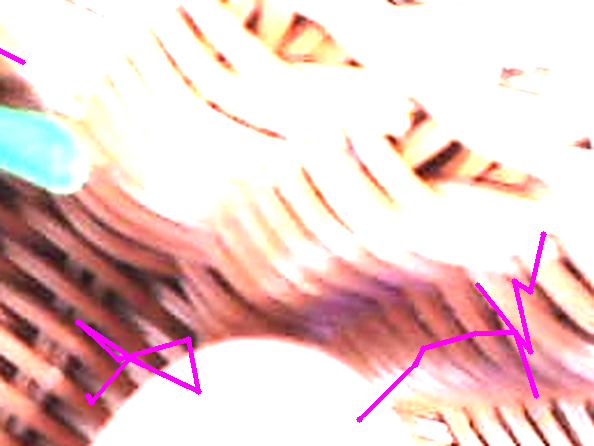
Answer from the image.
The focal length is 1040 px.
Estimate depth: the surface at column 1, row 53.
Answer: 10.7 cm.
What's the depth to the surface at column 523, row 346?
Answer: 11.3 cm.
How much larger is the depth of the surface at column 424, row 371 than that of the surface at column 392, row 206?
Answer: 2.3 cm.
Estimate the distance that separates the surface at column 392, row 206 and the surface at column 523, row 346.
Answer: 2.3 cm.
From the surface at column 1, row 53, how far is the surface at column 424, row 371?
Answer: 6.1 cm.
